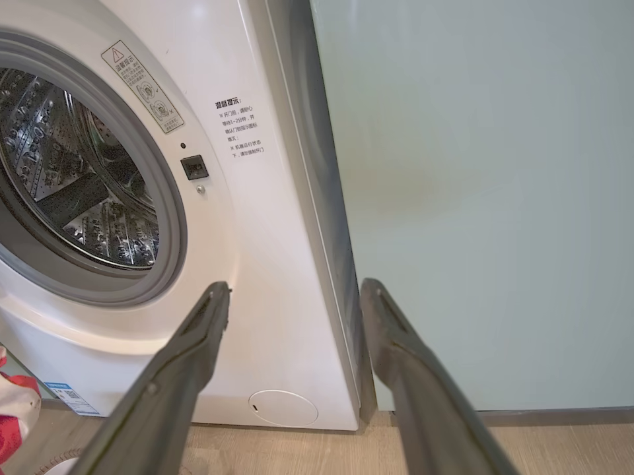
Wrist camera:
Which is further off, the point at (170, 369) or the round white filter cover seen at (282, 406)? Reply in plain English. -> I'd go with the round white filter cover seen at (282, 406).
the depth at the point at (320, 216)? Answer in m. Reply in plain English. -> It's 0.312 m away.
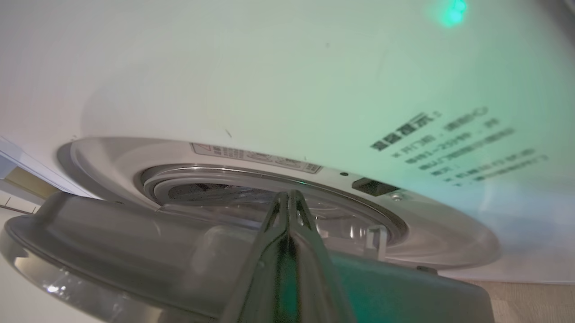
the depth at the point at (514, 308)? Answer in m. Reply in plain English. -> It's 0.392 m away.
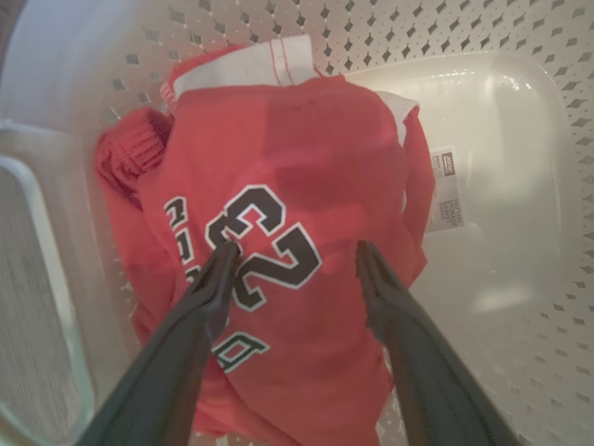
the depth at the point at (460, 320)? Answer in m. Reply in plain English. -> It's 0.226 m away.
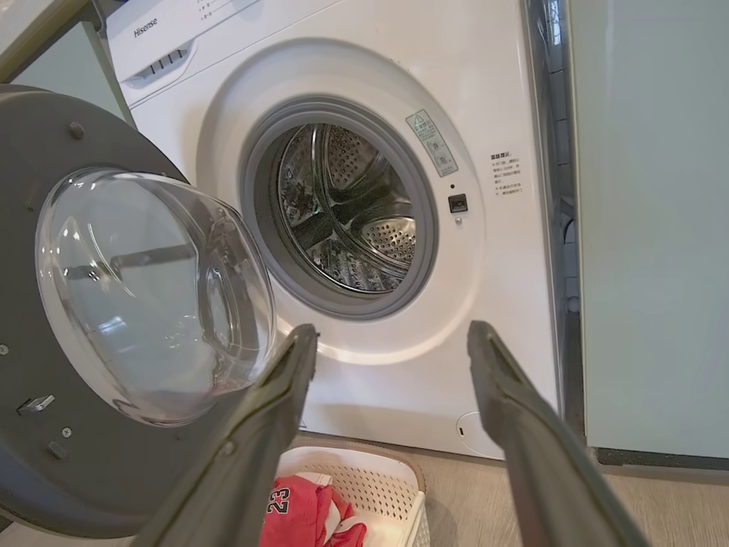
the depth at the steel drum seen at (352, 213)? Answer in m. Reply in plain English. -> It's 0.742 m away.
